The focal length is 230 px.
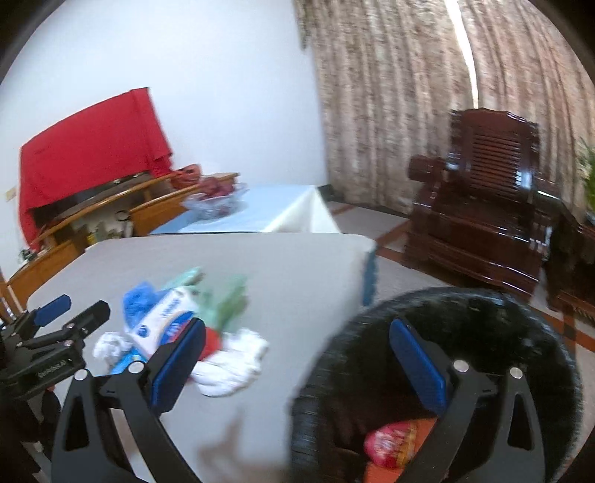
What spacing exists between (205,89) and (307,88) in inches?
47.05

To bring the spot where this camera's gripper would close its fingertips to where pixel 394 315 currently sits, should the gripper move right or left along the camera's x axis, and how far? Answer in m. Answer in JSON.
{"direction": "right", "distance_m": 0.115}

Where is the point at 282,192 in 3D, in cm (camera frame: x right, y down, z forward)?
(-6.9, -27.7, 101.2)

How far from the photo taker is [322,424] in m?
0.15

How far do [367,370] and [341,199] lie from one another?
2.47 metres

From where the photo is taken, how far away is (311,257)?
0.45 metres

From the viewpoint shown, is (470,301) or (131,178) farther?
(131,178)

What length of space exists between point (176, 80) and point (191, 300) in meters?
1.97

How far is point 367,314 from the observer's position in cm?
25.0

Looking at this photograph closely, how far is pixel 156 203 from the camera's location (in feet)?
4.04

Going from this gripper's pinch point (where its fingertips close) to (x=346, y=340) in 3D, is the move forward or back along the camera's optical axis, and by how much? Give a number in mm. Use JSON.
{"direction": "forward", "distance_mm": 93}

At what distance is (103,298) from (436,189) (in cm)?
141.8

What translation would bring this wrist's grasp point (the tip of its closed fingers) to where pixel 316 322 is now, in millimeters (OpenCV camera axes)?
(23, 55, 164)

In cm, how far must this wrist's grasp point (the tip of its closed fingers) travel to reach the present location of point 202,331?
5.5

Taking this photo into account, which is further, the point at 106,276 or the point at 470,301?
the point at 106,276

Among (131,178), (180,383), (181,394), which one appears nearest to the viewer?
(180,383)

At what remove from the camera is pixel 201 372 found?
0.653 ft

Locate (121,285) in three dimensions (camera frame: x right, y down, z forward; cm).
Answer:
(-45.3, 8.1, 45.6)

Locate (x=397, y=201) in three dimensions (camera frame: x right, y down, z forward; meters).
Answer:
(0.945, -0.491, 1.990)

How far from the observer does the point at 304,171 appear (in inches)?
96.12

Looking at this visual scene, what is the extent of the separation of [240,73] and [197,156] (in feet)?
3.07

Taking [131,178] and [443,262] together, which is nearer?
[443,262]

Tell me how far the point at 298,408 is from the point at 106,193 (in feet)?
5.64

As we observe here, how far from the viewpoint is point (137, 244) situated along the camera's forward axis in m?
0.72

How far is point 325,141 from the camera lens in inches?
97.24

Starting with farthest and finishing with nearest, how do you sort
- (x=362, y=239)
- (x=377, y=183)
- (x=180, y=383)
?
(x=377, y=183), (x=362, y=239), (x=180, y=383)

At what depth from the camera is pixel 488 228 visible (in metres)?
0.75
